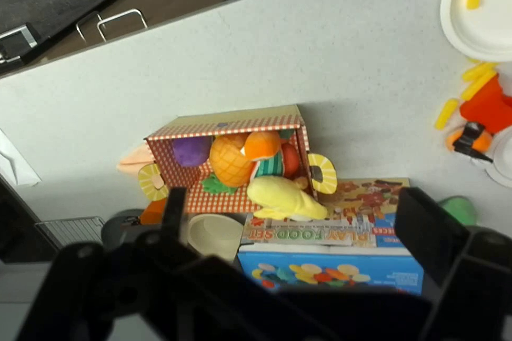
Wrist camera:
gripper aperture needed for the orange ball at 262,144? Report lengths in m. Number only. 0.059
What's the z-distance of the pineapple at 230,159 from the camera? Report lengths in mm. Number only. 634
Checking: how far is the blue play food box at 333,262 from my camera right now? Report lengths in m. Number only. 0.626
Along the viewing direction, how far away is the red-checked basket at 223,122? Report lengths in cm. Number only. 65.2
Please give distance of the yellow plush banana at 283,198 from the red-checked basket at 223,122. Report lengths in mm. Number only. 161
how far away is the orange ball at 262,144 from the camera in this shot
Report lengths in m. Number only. 0.594
